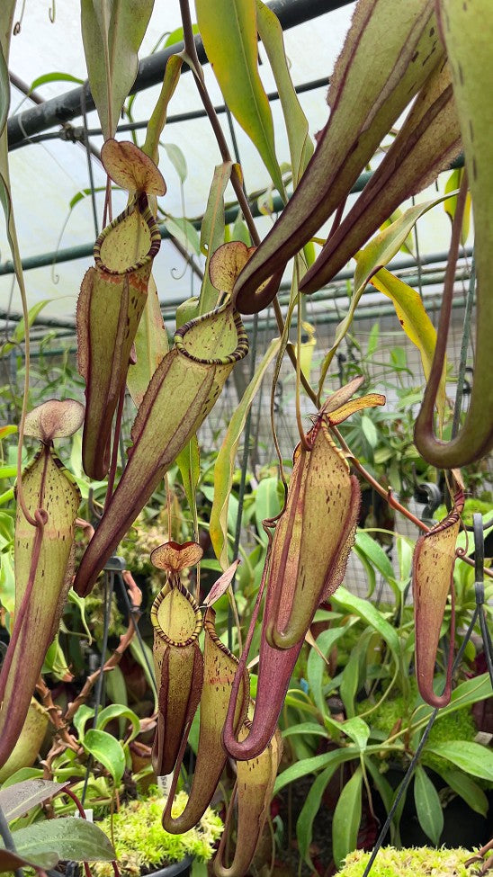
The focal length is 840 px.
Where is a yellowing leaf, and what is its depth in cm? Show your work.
Location: (372, 265)
Edges: (320, 393), (443, 195)
Apparent size = √((443 - 320)² + (393 - 195)²) = 233 px
Actual size ≈ 17.9 cm
Depth = focal length × actual size / apparent size = 840 × 17.9 / 233 = 64.5 cm
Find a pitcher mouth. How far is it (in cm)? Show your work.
Location: (120, 219)
Edges: (108, 273), (147, 196)
Apparent size = √((147 - 108)² + (273 - 196)²) = 86 px
Actual size ≈ 6.0 cm
Depth = focal length × actual size / apparent size = 840 × 6.0 / 86 = 58.6 cm
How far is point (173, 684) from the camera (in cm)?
65.2
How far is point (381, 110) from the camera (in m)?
0.43
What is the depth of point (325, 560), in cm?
55.3
